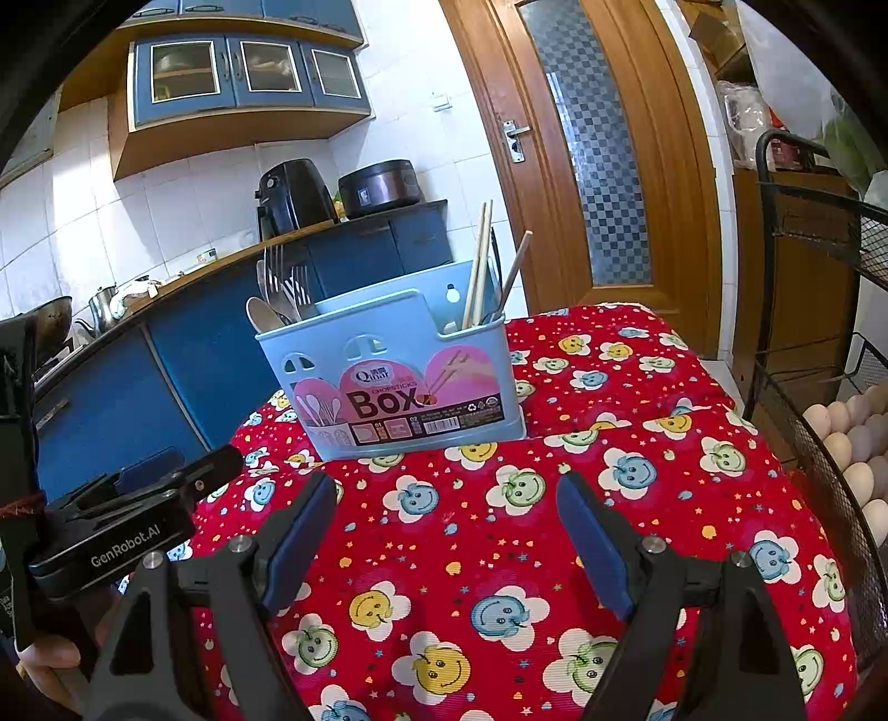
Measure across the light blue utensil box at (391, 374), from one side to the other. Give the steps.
True span ~ 14.0 cm
Edges: (369, 286), (410, 450)
Span in the image = sqrt((410 - 369)**2 + (450 - 286)**2) = 169 px
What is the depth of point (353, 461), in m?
0.27
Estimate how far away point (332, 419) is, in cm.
26.6
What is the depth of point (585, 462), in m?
0.21
